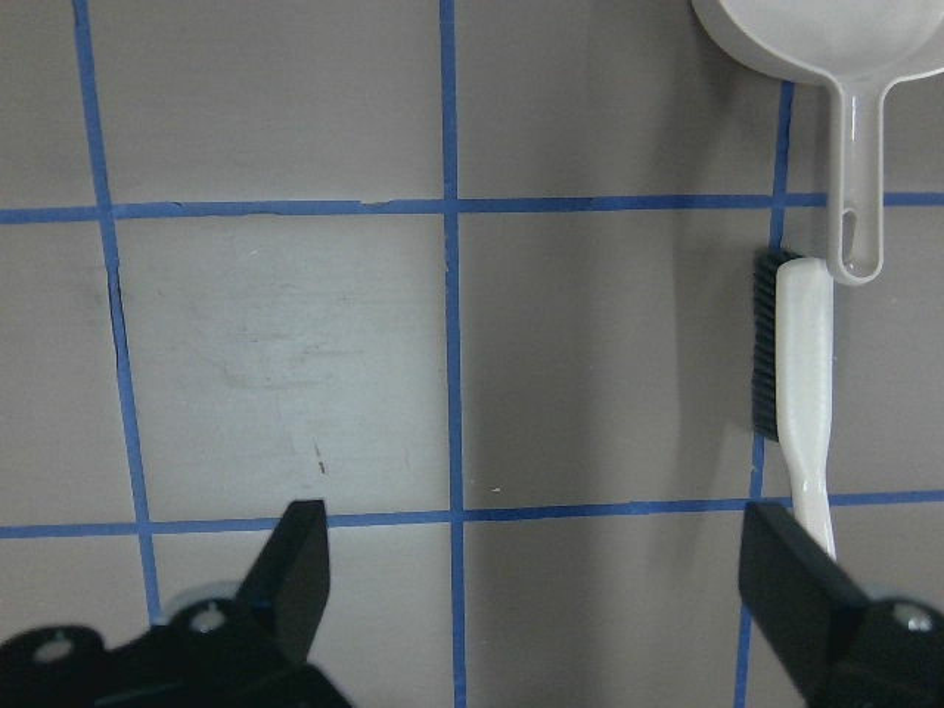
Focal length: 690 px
How far is the handle at (x=857, y=195) in front of your fingers, counting only the gripper's forward direction? (in millimetres) Just the number.
Answer: 299
Estimate the left/right move needed to align the gripper with the handle at (x=857, y=195). (in millimetres) Just the number. Use signs: + is right.
Answer: 215
How far above or below the gripper's pointing line does the handle at (x=857, y=195) sit in the in-hand camera? (in millimetres) Just the number. Use signs: + is up.
Answer: 78
